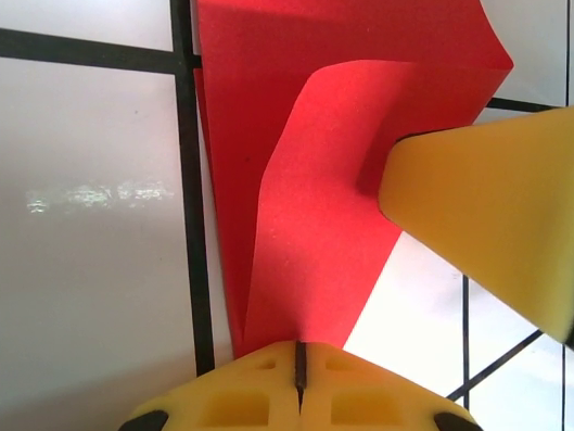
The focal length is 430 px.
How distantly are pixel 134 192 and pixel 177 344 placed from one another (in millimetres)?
29

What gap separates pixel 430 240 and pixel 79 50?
6.6 cm

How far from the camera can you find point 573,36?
20.3 cm

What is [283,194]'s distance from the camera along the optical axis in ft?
0.298

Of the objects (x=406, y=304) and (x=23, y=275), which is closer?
(x=23, y=275)

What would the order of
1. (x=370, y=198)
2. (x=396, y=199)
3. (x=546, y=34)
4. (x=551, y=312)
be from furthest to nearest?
(x=546, y=34) → (x=370, y=198) → (x=396, y=199) → (x=551, y=312)

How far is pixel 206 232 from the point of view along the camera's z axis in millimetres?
82

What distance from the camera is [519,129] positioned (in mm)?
65

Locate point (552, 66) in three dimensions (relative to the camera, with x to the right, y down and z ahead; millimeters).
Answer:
(120, -67, 188)

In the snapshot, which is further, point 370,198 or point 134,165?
point 370,198

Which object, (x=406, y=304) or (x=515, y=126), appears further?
(x=406, y=304)

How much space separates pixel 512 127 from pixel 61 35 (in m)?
0.071

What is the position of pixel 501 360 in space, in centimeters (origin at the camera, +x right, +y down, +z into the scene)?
(8.6, 5.8, 16.9)

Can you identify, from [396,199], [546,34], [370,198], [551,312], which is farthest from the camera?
[546,34]

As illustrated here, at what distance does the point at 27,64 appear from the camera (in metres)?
0.062

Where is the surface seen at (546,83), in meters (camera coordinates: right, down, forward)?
(0.114, -0.058, 0.184)

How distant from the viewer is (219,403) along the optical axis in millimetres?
71

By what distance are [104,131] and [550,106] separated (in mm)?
193

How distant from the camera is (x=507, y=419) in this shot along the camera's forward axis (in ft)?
0.575

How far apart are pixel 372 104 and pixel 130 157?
0.063m

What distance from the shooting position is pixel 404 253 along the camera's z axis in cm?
12.3

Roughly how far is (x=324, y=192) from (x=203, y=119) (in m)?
0.033

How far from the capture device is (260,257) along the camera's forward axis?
0.292 ft
